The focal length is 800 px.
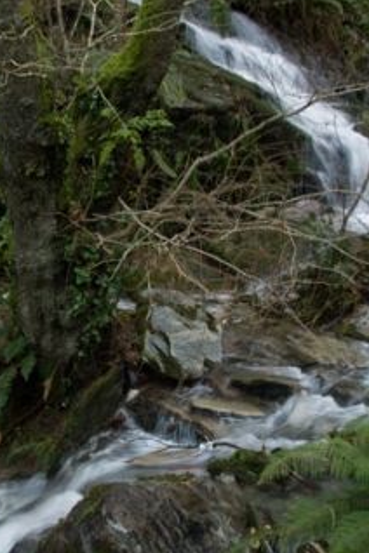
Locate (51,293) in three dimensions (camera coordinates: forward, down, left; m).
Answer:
(5.35, 0.11, 0.90)

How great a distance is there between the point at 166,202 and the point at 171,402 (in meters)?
1.39

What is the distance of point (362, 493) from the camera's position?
9.71 feet

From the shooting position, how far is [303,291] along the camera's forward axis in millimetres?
6188

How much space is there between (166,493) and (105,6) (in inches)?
149

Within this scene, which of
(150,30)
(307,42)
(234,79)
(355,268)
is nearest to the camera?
(150,30)

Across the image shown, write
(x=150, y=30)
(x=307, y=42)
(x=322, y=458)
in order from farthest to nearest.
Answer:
(x=307, y=42) → (x=150, y=30) → (x=322, y=458)

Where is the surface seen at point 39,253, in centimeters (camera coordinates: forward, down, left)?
(523, -16, 97)

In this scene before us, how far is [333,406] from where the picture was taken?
553cm

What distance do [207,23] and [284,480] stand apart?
19.6 feet

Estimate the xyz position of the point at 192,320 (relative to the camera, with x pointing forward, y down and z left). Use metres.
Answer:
(5.75, 0.32, -0.05)

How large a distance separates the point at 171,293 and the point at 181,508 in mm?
1927

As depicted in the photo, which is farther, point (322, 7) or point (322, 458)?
point (322, 7)

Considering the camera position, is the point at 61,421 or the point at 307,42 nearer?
the point at 61,421

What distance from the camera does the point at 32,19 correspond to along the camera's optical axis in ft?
15.8

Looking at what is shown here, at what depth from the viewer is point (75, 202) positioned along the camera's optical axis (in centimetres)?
522

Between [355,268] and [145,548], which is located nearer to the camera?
[145,548]

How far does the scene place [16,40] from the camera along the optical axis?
475cm

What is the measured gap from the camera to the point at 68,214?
206 inches

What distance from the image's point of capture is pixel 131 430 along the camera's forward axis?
5.38 m

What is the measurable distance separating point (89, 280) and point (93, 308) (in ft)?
0.71

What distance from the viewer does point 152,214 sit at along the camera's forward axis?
503cm

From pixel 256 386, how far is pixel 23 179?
2.16 meters
